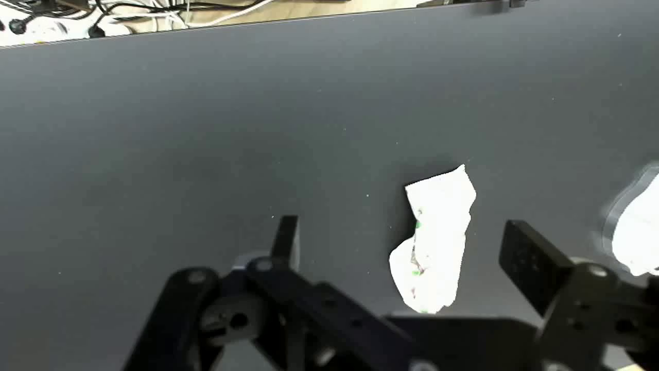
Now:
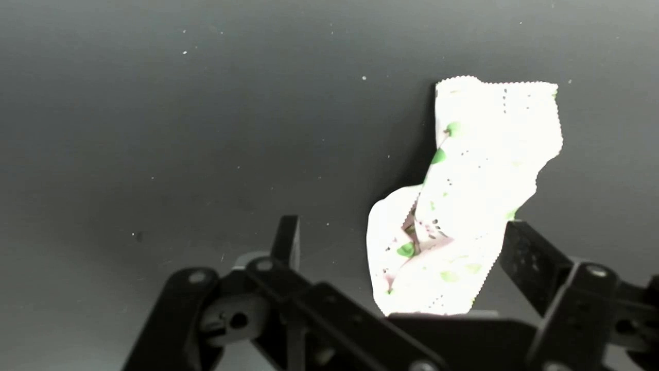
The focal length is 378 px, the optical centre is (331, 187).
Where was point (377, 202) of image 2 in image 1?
[391, 251]
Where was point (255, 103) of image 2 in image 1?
[315, 227]
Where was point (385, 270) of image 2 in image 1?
[407, 285]
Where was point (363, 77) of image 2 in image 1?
[367, 194]
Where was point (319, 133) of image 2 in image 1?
[352, 229]
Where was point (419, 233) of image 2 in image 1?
[419, 260]
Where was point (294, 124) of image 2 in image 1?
[337, 229]
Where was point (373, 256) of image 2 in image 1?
[398, 280]
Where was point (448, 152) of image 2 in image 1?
[422, 218]
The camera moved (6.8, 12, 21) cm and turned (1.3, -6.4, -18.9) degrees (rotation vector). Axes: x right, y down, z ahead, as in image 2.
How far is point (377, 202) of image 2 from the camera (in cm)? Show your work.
Match in image 1: (391, 251)
Lens distortion: small
Corrected for the turn = (391, 251) rotated by (-1.3, 6.4, 18.9) degrees = (409, 285)
Disparity in y = 285 - 202 = 83 px
Pixels from centre = 285 - 187 = 98 px
Depth = (focal length * move down - pixels from centre * move ahead) / disparity = (378 * 12 - 98 * 21) / 83 = (4536 - 2058) / 83 = 2478 / 83 = 29.9 cm
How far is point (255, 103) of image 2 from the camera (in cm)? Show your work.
Match in image 1: (315, 227)
Lens distortion: small
Corrected for the turn = (315, 227) rotated by (-1.3, 6.4, 18.9) degrees = (343, 235)
Disparity in y = 235 - 103 = 132 px
Pixels from centre = 235 - 187 = 48 px
Depth = (focal length * move down - pixels from centre * move ahead) / disparity = (378 * 12 - 48 * 21) / 132 = (4536 - 1008) / 132 = 3528 / 132 = 26.7 cm
